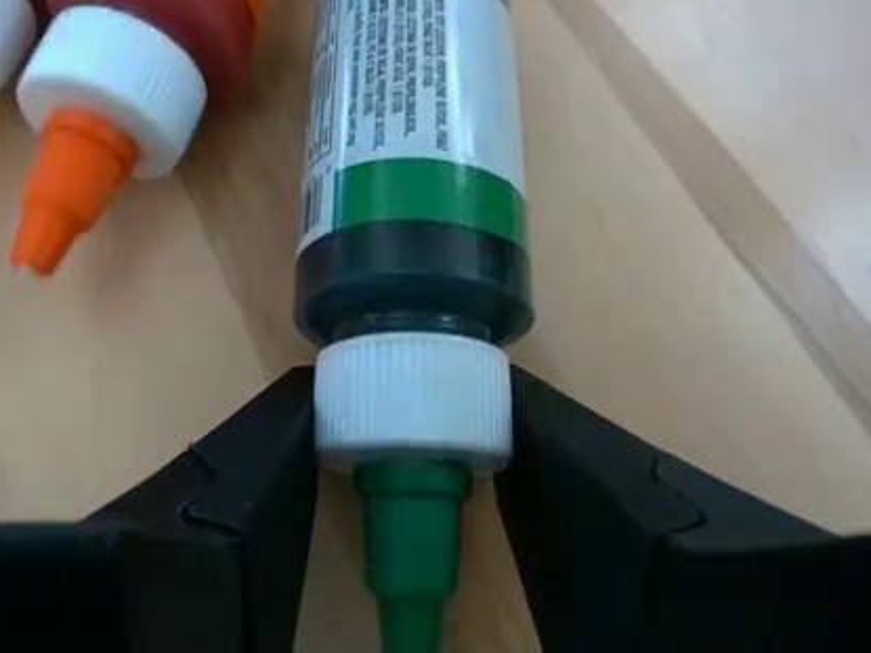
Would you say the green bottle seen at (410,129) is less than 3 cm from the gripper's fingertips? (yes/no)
No.
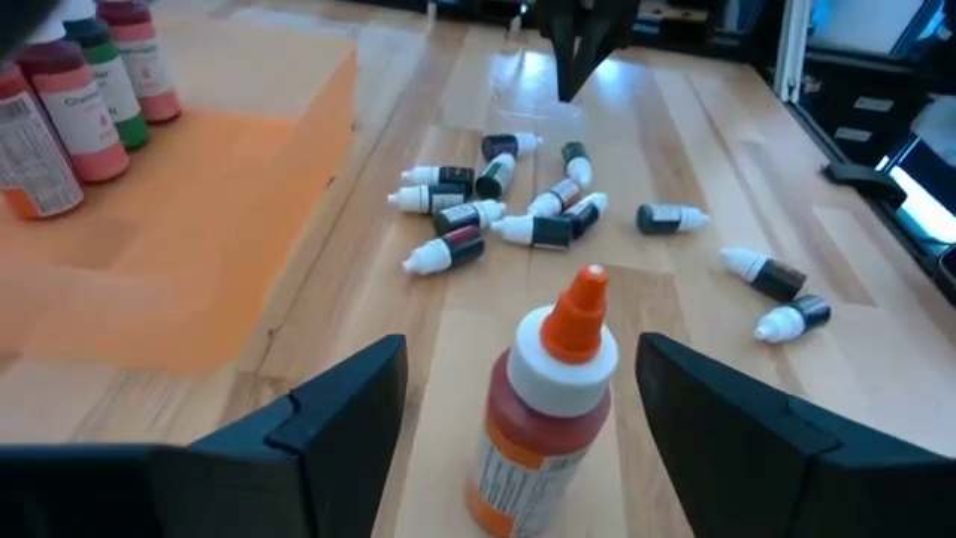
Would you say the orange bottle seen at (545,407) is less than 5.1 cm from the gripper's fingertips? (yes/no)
Yes.
